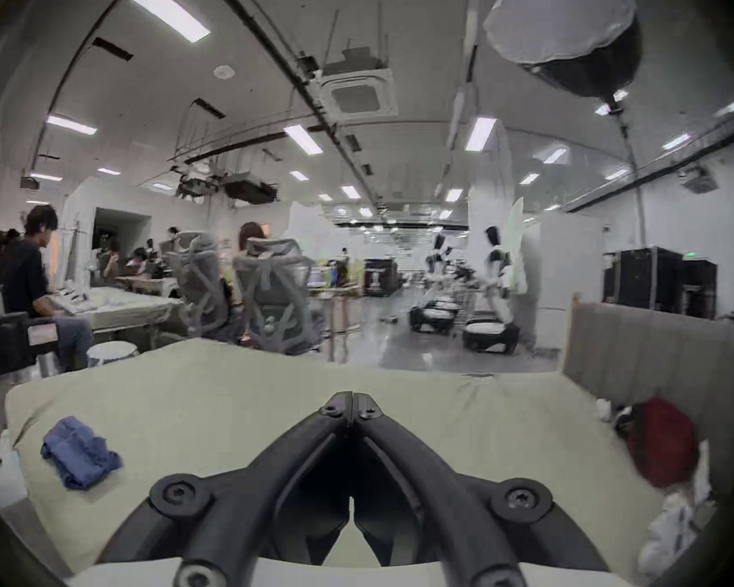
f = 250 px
Q1. From the camera's point of view, is the surface at (313, 403) more than 1 meter away?
A1. No.

Q2. Quick one: depth of the surface at (415, 127)? In meters, please. Use a full sentence.
A2. The image puts the surface at (415, 127) at a depth of 5.44 meters.

Q3. From the camera's point of view, which is nearer: the surface at (351, 68) or the surface at (198, 295)? Use a full sentence.
A3. Looking at the surface at (351, 68) and the surface at (198, 295), the camera sits closer to the surface at (198, 295).

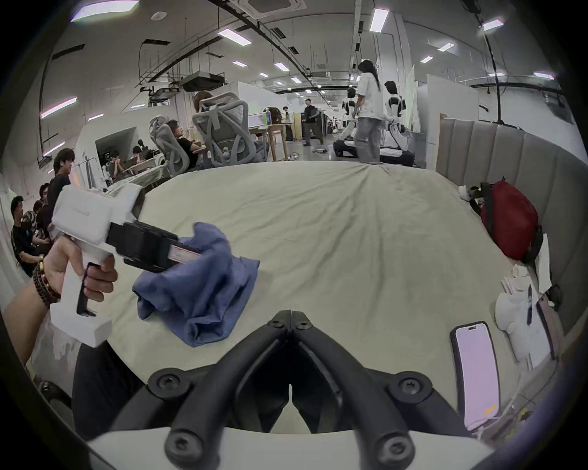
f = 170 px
Q4. From the camera's point of view, is the surface at (191, 308) more than 0.09 meters away?
A4. Yes.

Q5. Quick one: depth of the surface at (270, 356)? In meters, please. Use a full sentence.
A5. The image puts the surface at (270, 356) at a depth of 0.07 meters.

Q6. From the camera's point of view, which is nearer: the surface at (372, 177) or the surface at (229, 163)? Use a full sentence.
A6. Looking at the surface at (372, 177) and the surface at (229, 163), the camera sits closer to the surface at (372, 177).

